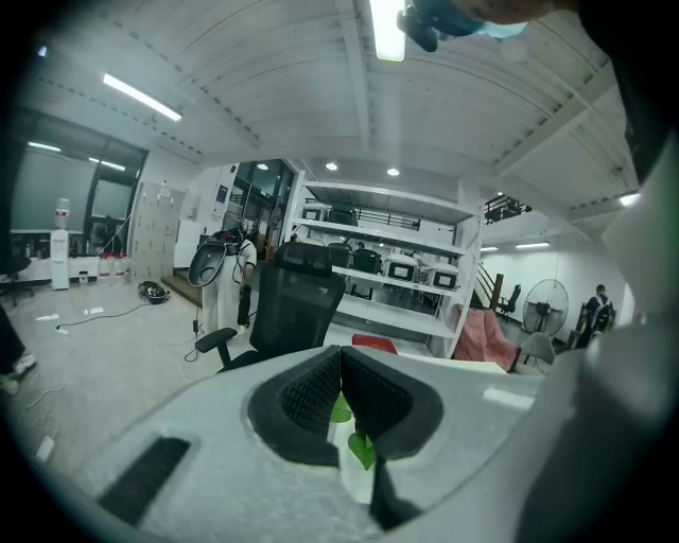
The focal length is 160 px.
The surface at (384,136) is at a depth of 186 centimeters.
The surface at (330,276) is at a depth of 90 centimeters.
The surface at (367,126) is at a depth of 152 centimeters.
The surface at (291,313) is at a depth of 88 centimeters.
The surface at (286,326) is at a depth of 88 centimeters.
